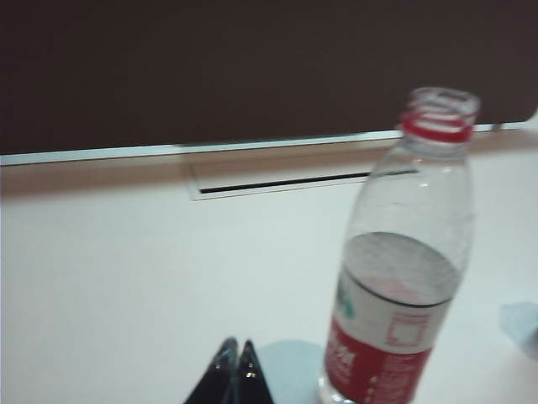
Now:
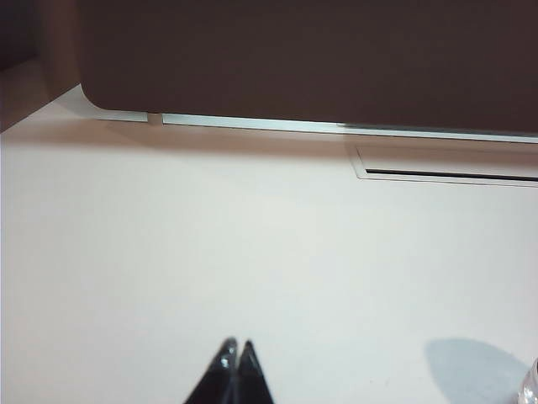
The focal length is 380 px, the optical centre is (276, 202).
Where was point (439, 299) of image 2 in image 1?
[263, 309]
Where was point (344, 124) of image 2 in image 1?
[178, 145]
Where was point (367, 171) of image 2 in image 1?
[202, 191]
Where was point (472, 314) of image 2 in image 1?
[290, 316]
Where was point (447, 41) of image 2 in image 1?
[255, 62]
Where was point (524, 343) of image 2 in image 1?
[331, 332]
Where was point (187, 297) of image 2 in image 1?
[0, 377]
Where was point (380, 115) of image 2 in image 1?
[210, 133]
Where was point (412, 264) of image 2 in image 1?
[241, 280]
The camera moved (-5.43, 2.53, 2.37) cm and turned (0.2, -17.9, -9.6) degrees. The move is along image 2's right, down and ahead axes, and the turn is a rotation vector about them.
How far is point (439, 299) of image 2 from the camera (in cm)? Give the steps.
Same point in image 1: (263, 309)
Lens distortion: small
With the camera's turn undone = (263, 309) rotated by (-0.2, 17.9, 9.6) degrees = (365, 320)
Shift in x = 365 − 439 = -74 px
Pixels from centre = 365 − 276 = 89 px
Depth = (focal length × move right − pixels from centre × move ahead) ÷ shift = (380 × (-5.43) − 89 × 2.37) ÷ (-74) = (-2063.4 − 210.93) ÷ (-74) = -2274.33 ÷ (-74) = 30.7 cm
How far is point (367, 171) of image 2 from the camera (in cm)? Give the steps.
Same point in image 1: (202, 191)
Lens distortion: small
With the camera's turn undone = (202, 191) rotated by (-0.2, 17.9, 9.6) degrees = (324, 190)
Shift in x = 324 − 367 = -43 px
Pixels from centre = 324 − 276 = 48 px
Depth = (focal length × move right − pixels from centre × move ahead) ÷ shift = (380 × (-5.43) − 48 × 2.37) ÷ (-43) = (-2063.4 − 113.76) ÷ (-43) = -2177.16 ÷ (-43) = 50.6 cm
